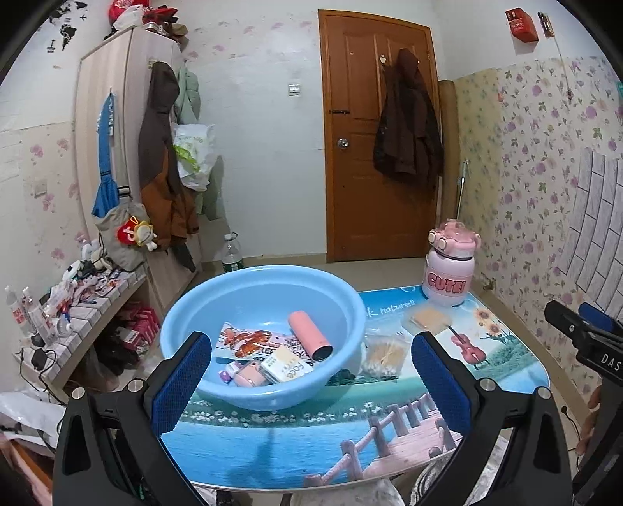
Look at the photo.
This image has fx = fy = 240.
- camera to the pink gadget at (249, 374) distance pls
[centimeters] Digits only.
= 27.0
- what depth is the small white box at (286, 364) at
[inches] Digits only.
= 10.7
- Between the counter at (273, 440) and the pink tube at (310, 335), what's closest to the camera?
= counter
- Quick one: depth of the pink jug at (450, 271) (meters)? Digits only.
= 0.392
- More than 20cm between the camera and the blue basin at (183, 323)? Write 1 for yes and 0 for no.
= 1
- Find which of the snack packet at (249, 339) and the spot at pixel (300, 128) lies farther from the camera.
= spot at pixel (300, 128)
